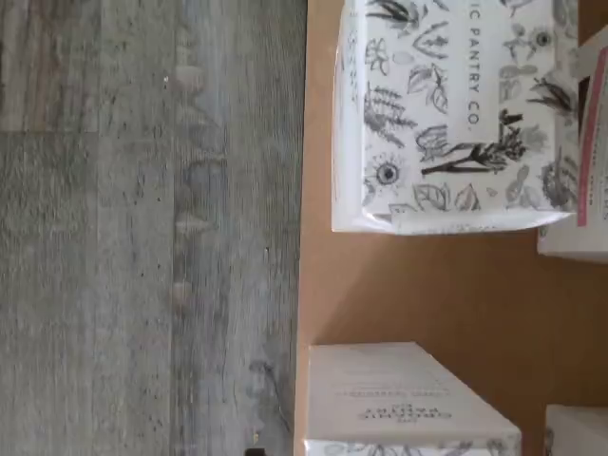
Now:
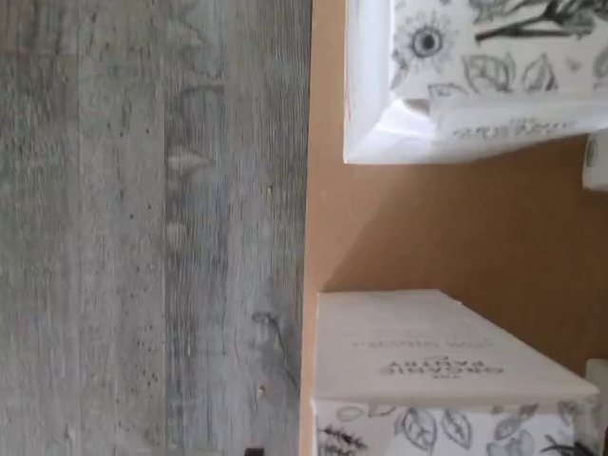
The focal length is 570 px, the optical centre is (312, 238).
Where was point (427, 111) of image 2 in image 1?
[390, 220]
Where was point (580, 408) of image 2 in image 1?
[505, 445]
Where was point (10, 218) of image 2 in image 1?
[33, 277]
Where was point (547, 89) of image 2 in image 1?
[473, 209]
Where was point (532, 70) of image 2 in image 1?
[462, 196]
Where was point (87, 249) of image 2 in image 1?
[101, 305]
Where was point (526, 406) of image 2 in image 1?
[464, 442]
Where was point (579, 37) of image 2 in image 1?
[495, 172]
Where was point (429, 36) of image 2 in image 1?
[389, 170]
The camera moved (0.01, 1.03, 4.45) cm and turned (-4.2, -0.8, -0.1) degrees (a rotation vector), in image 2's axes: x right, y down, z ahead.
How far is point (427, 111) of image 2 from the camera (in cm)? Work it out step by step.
In image 1: (390, 220)
Lens distortion: small
Corrected for the turn = (390, 220) rotated by (4.2, 0.8, 0.1) degrees = (399, 178)
Disparity in y = 178 - 111 = 67 px
Pixels from centre = 178 - 238 = -60 px
Depth = (focal length × move down - pixels from centre × move ahead) / disparity = (570 × 1.03 - (-60) × 4.45) / 67 = (587.1 - (-267)) / 67 = 854.1 / 67 = 12.7 cm
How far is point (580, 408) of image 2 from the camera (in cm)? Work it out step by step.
In image 1: (505, 445)
Lens distortion: small
Corrected for the turn = (505, 445) rotated by (4.2, 0.8, 0.1) degrees = (509, 400)
Disparity in x = 509 - 580 = -71 px
Pixels from centre = 509 - 312 = 197 px
Depth = (focal length × move right - pixels from centre × move ahead) / disparity = (570 × 0.01 - 197 × 4.45) / (-71) = (5.7 - 876.65) / (-71) = -870.95 / (-71) = 12.3 cm
